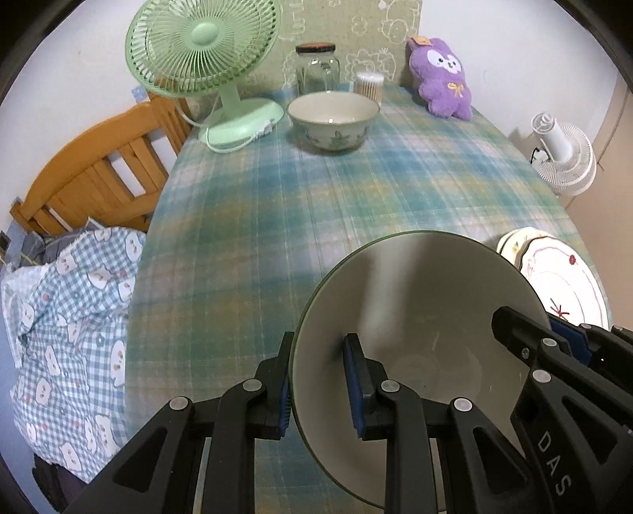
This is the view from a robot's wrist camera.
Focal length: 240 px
[request] Where in the image do you see the large plain cream bowl, and how far from the camera (in cm)? It may not be in the frame, in which case answer 'N/A'.
[reply] x=426, y=301, 12.4cm
[request] Can you measure pixel x=193, y=272 to the plaid tablecloth @ x=277, y=206? It may not be in the frame, in which case answer 'N/A'.
[reply] roughly 12.1cm
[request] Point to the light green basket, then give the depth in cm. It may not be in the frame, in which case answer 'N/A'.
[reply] N/A
